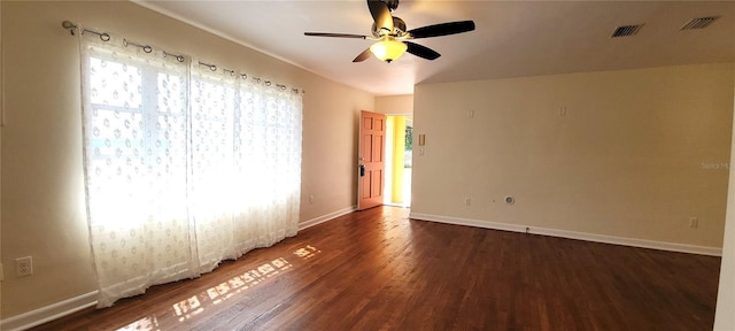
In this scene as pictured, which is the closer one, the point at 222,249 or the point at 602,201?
the point at 222,249

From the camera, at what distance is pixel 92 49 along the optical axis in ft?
7.15

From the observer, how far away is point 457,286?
2.76m

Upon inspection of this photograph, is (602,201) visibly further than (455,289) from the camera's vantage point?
Yes

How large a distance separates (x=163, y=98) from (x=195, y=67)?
0.46 meters

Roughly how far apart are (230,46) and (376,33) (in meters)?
1.86

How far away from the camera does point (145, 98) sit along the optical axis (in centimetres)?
246

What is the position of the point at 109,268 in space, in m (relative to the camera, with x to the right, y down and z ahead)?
(-2.00, 0.80, 2.34)

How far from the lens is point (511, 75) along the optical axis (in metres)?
4.51

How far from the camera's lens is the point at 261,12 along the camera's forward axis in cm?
261

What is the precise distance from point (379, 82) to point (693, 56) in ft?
12.9

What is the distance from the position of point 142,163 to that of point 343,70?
283 cm

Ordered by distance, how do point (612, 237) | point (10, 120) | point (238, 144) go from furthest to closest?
point (612, 237)
point (238, 144)
point (10, 120)

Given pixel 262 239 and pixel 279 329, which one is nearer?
pixel 279 329

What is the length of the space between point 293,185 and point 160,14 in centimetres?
234

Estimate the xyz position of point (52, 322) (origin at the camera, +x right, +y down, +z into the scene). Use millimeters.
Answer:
(-2191, 1090, 2102)

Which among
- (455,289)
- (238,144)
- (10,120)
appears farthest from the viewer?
(238,144)

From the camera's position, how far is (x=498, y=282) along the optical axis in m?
2.88

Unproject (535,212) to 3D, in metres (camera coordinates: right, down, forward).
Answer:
(2.57, 0.71, 4.62)

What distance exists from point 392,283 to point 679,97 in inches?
171

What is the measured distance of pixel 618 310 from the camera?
2398mm

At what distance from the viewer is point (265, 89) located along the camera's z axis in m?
3.65

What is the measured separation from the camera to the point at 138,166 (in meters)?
2.46
